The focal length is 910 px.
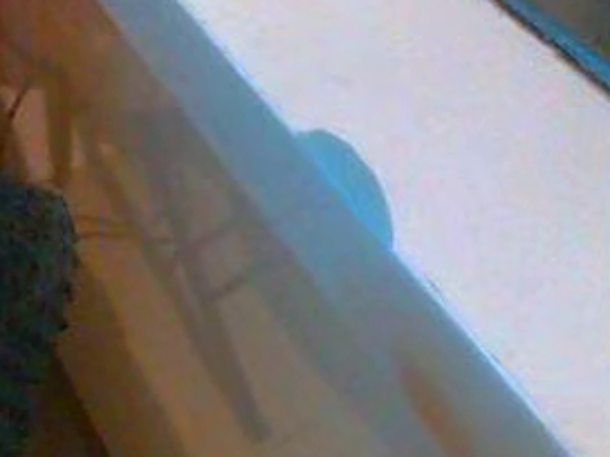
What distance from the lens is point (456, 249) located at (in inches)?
6.62

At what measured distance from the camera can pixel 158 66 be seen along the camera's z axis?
237 mm

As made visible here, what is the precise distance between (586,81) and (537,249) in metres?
0.049

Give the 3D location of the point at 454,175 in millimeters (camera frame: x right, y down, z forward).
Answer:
(29, -11, 178)

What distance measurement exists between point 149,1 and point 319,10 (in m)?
0.048

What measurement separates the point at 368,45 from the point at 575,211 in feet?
0.199

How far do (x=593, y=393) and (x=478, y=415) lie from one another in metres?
0.021

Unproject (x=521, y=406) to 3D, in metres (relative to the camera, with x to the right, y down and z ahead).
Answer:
(0.035, 0.029, 0.151)

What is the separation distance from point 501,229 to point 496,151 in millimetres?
20

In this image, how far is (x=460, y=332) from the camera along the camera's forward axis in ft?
0.520

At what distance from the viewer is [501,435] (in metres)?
0.158

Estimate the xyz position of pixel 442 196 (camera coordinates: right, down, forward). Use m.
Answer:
(0.026, -0.007, 0.175)

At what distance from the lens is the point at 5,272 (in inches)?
3.43

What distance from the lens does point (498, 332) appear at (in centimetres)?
15.8

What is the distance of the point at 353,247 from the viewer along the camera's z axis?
18.0cm

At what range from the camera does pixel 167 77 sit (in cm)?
23.6

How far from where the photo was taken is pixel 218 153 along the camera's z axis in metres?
0.229

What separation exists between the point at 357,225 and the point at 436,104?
35mm
